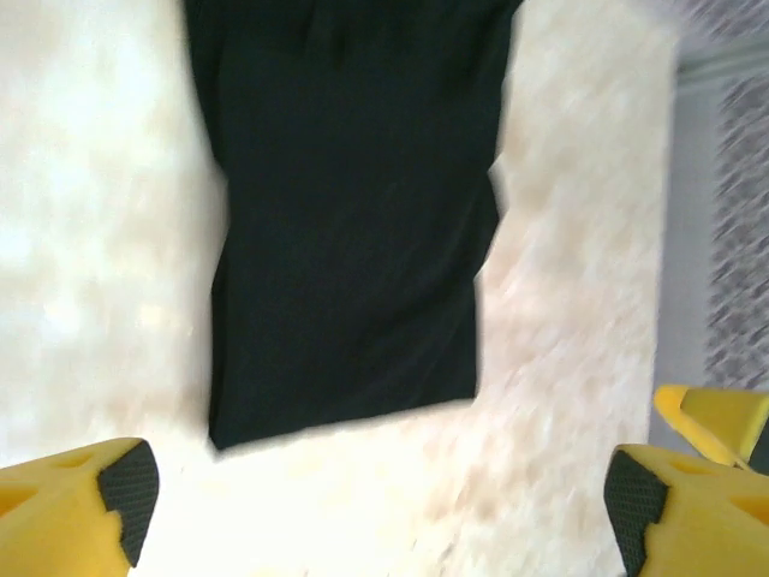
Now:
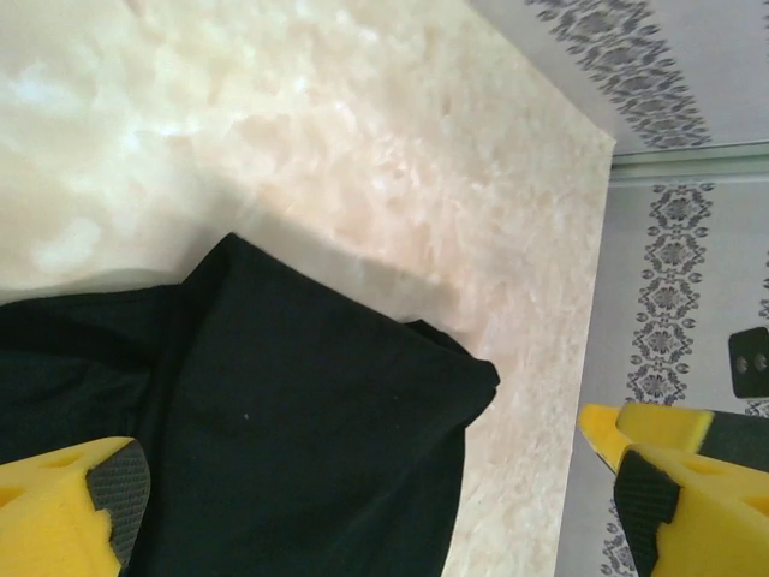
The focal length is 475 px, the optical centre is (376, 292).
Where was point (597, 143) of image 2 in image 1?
[659, 36]
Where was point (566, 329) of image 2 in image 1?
[639, 217]
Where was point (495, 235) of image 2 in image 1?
[557, 101]
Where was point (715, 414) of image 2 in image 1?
moved
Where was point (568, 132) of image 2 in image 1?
[626, 19]
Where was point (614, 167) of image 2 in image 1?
[681, 70]
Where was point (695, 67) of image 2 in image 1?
out of view
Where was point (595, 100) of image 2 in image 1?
out of view
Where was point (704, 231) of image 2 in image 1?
out of view
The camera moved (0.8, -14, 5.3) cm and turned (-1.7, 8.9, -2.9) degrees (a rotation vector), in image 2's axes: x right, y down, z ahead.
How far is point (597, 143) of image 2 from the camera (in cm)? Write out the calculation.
Match in image 1: (659, 36)
Lens distortion: small
Corrected for the turn = (659, 36) rotated by (1.7, -8.9, 2.9) degrees = (582, 50)
Parallax in y = 50 − 143 = -93 px
Pixels from centre = 50 − 292 = -242 px
Depth = (focal length × move down − pixels from centre × move ahead) ÷ parallax = (475 × (-14) − (-242) × 5.3) ÷ (-93) = (-6650 − (-1282.6)) ÷ (-93) = -5367.4 ÷ (-93) = 57.7 cm
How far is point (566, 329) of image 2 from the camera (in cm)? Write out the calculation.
Match in image 1: (639, 217)
Lens distortion: small
Corrected for the turn = (639, 217) rotated by (1.7, -8.9, 2.9) degrees = (554, 219)
Parallax in y = 219 − 329 = -110 px
Pixels from centre = 219 − 292 = -73 px
Depth = (focal length × move down − pixels from centre × move ahead) ÷ parallax = (475 × (-14) − (-73) × 5.3) ÷ (-110) = (-6650 − (-386.9)) ÷ (-110) = -6263.1 ÷ (-110) = 56.9 cm
